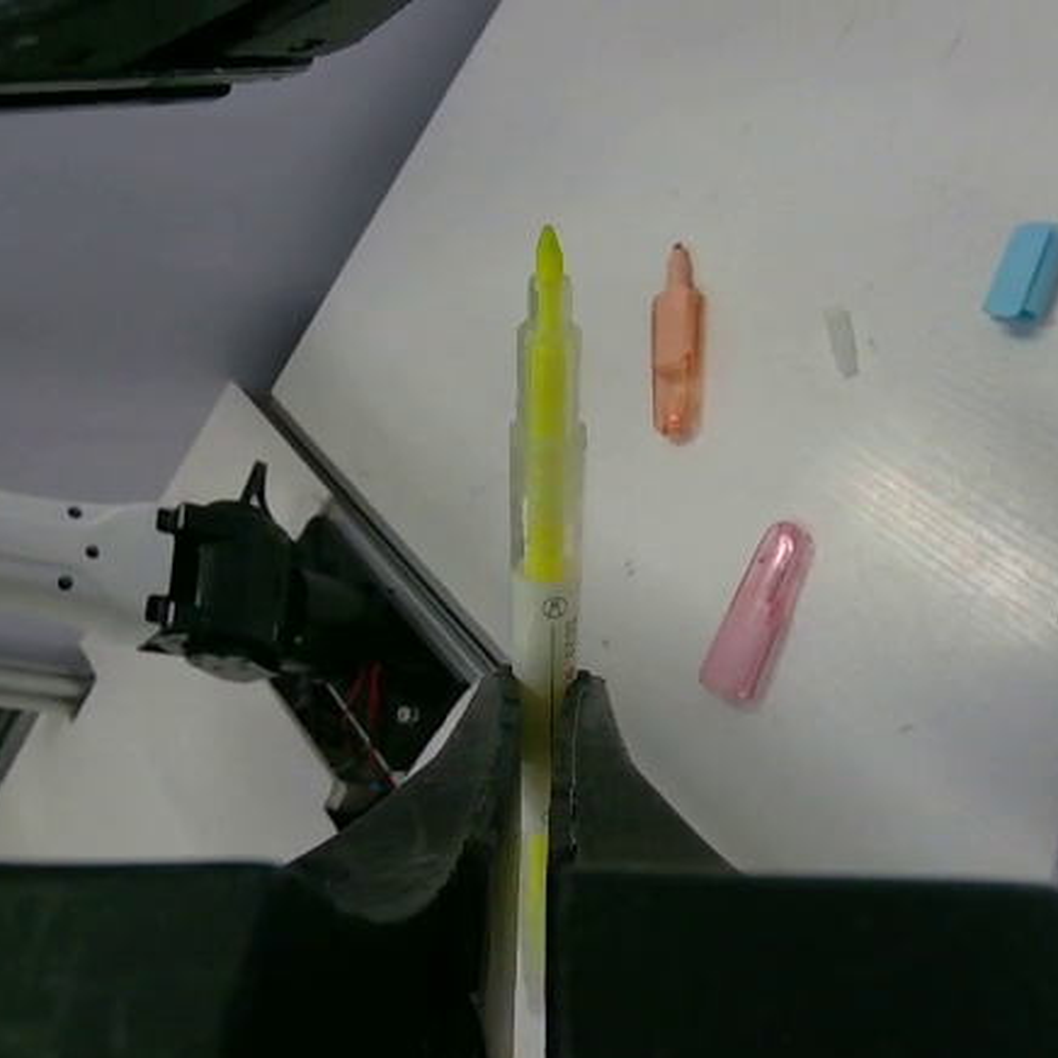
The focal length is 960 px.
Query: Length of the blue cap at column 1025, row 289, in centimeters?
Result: About 4.5 cm
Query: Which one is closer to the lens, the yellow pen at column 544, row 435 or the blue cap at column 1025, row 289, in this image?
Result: The yellow pen
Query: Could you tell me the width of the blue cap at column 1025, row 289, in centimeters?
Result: About 2.3 cm
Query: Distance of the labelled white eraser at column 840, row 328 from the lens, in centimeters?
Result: About 45.2 cm
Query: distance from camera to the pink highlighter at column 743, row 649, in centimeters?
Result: About 43.3 cm
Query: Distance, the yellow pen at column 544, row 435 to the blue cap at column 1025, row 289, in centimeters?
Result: About 34.0 cm
